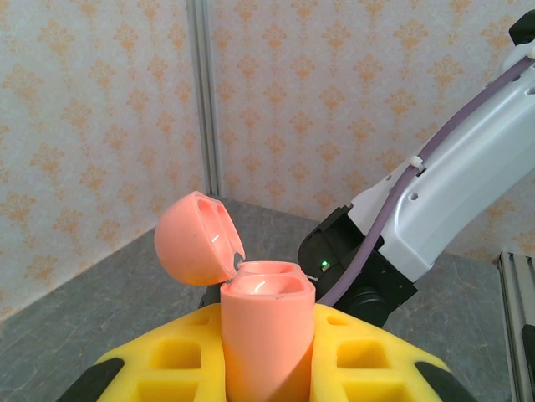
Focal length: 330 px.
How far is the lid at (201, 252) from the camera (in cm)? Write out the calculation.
Actual size ≈ 1.9 cm
Opposite edges: (176, 202), (217, 283)
Size in pixels = √((217 - 176)² + (283 - 202)²) = 91 px
Depth = focal length · actual size / size in pixels = 330 · 1.9 / 91 = 6.9 cm
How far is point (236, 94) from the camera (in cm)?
83.6
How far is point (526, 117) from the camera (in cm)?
20.1
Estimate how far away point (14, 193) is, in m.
0.534
